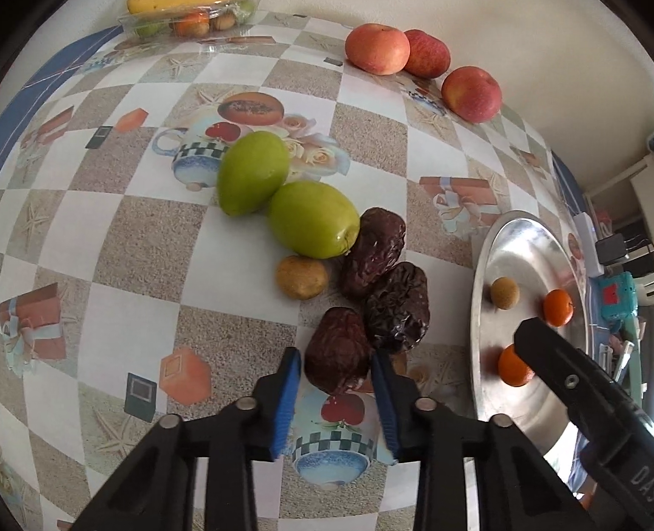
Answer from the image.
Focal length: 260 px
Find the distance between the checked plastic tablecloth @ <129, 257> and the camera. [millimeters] 123 mm or so.
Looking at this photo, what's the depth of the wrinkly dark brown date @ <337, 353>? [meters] Roughly 0.113 m from the viewpoint.
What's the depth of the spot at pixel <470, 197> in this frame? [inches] About 8.1 in.
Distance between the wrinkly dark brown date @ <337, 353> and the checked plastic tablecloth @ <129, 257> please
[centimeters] Somewhere around 13.1 cm.
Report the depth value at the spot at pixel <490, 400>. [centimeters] About 15.8 cm from the camera.
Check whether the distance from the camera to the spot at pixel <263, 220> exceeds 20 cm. nope
